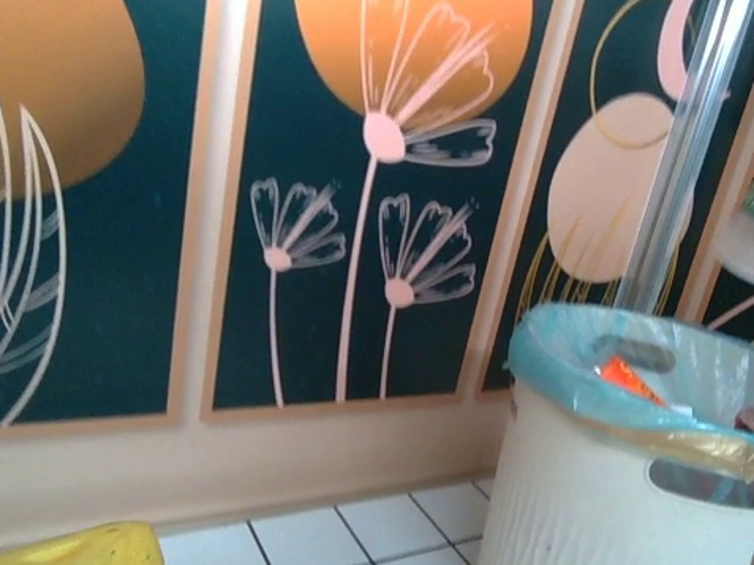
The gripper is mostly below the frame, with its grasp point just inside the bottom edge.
Could you tell me how far to the left or right the bin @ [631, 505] is from the fingers, in cm? 12.1 centimeters right or so.
Quick check: fingertips to the bin, along the approach axis, how far, in cm? About 25.5 centimeters along the axis.
